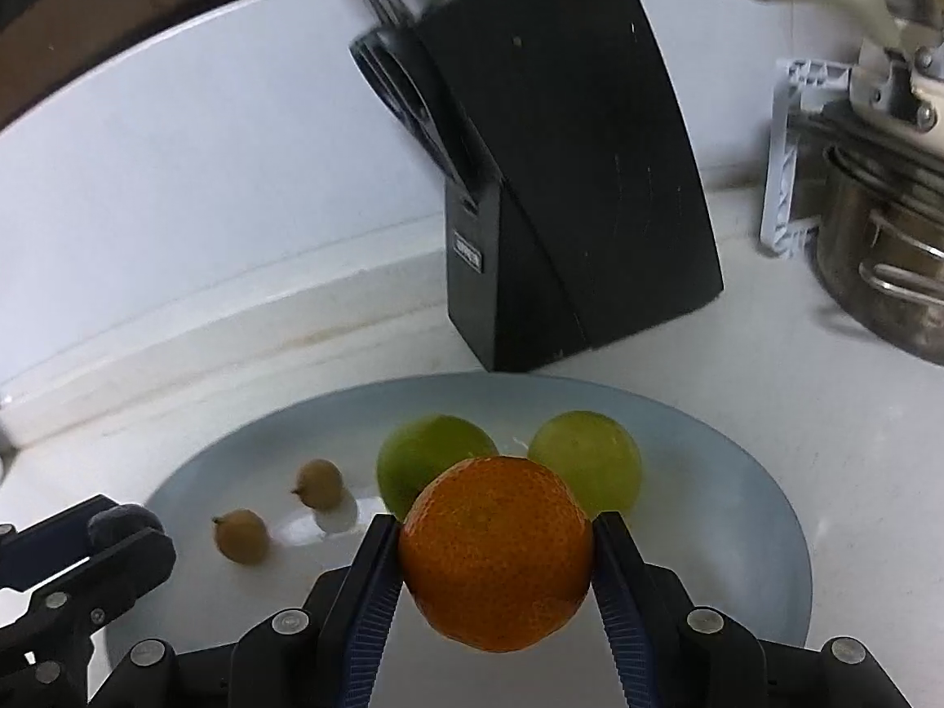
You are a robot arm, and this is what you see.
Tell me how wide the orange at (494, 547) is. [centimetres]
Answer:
4.1 centimetres.
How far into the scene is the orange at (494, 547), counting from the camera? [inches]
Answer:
3.8 inches.
